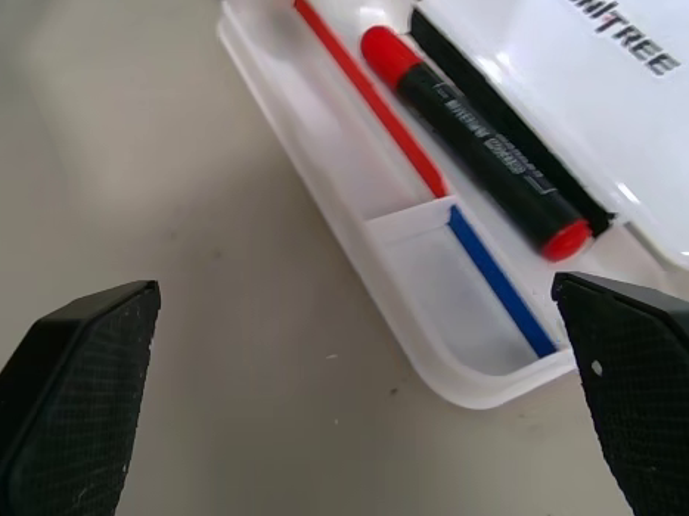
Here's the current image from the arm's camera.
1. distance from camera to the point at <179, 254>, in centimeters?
19.3cm
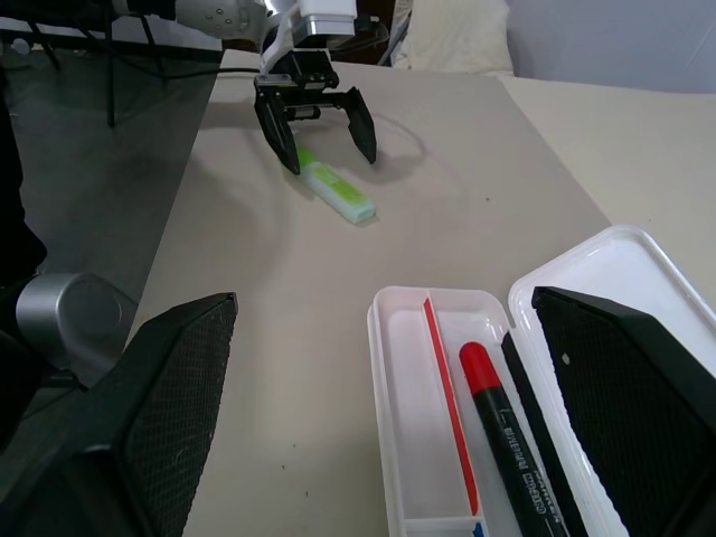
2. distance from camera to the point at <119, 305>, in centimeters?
44.9cm
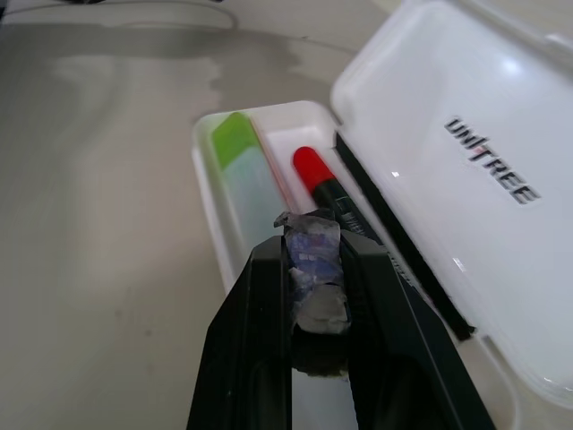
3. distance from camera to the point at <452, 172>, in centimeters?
16.6cm
